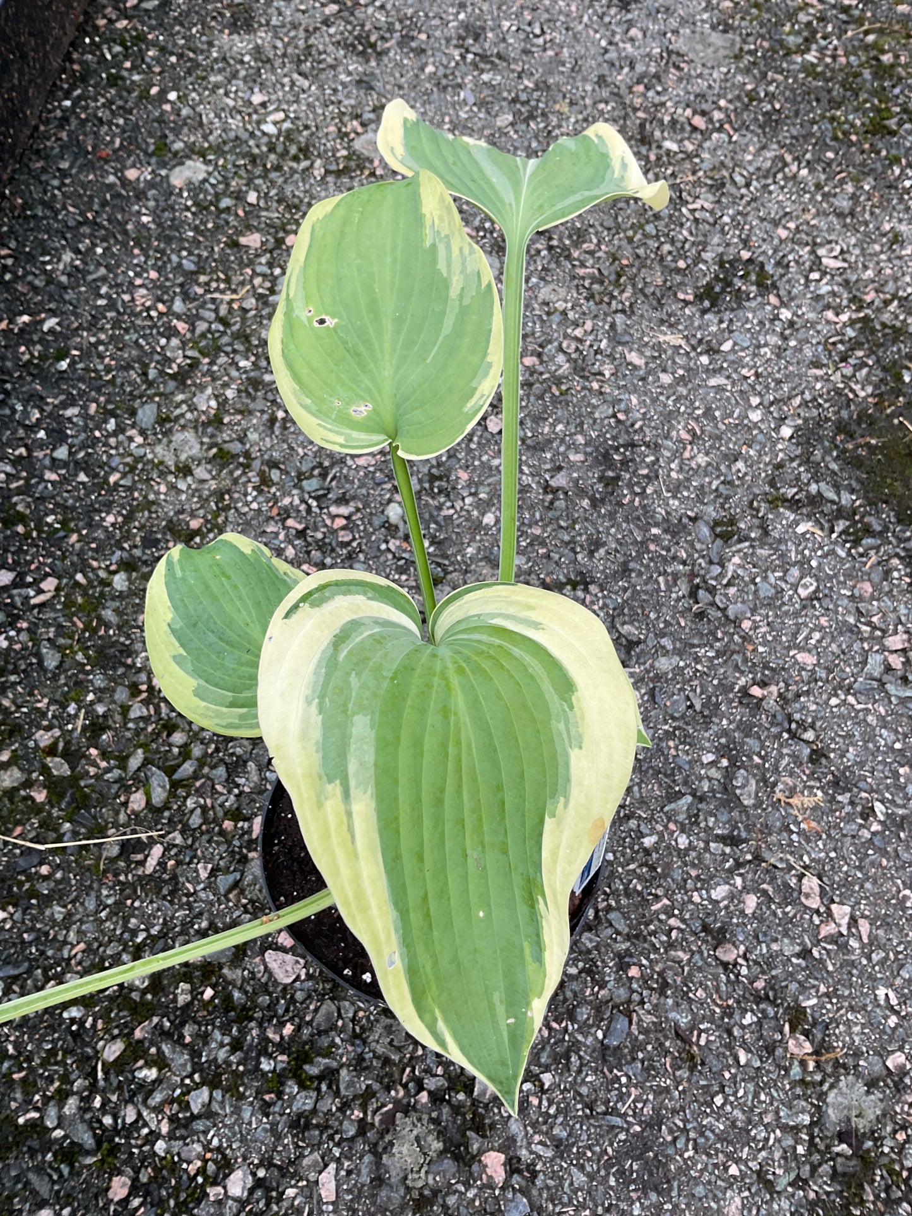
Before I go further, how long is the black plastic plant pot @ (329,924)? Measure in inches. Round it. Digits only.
7
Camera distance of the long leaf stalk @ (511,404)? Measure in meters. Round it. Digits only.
0.53
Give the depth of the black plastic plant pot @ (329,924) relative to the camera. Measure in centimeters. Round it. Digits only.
60
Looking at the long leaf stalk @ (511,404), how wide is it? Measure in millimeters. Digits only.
7
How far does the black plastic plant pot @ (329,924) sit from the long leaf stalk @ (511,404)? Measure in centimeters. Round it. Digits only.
28
